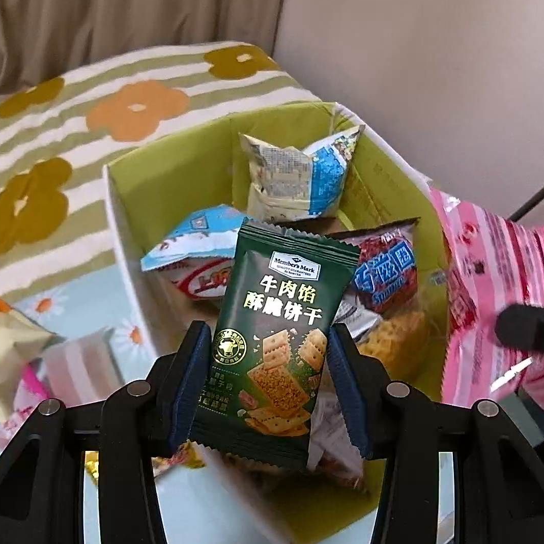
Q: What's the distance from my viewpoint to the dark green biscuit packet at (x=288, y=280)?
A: approximately 126 millimetres
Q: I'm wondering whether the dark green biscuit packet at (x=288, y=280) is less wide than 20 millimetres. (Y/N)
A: N
